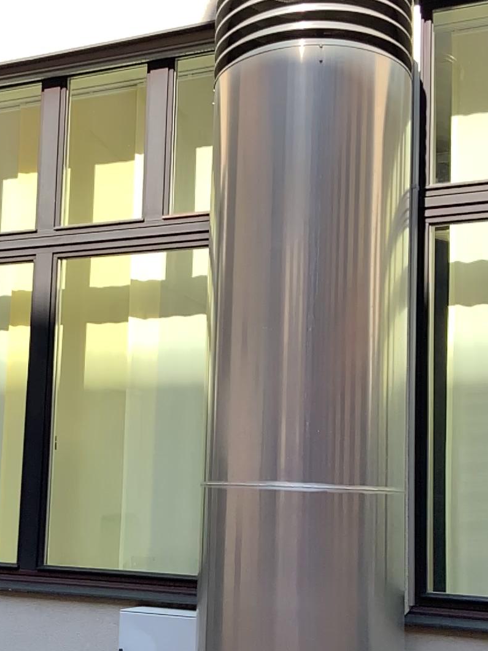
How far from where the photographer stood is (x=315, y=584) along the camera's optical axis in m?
3.44

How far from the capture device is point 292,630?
341 centimetres

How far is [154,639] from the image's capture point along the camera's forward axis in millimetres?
4214

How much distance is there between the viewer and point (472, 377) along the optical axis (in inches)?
187

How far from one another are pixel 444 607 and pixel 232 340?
1.51 metres

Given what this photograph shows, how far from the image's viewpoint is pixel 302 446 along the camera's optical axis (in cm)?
352

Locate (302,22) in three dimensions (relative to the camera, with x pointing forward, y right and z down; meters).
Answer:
(3.84, 0.22, -1.15)

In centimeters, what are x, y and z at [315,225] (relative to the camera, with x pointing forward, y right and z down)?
(366, 26, -36)

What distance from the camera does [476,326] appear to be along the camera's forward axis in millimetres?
4808

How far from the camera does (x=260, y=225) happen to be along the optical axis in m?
3.67

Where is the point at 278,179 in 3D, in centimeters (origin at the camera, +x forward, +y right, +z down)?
(370, 13, -54)

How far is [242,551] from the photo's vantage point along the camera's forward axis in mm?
3504

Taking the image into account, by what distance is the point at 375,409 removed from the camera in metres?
3.63
